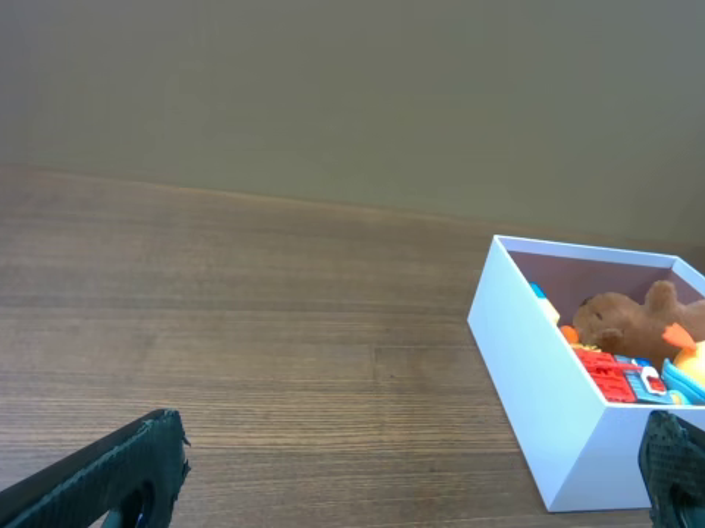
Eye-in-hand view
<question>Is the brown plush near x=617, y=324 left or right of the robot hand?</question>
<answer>right</answer>
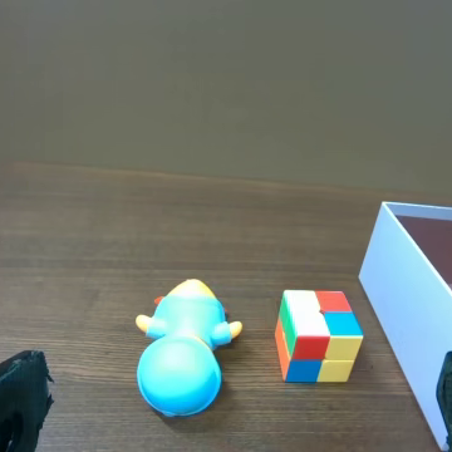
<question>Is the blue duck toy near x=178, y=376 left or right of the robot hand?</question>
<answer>left</answer>
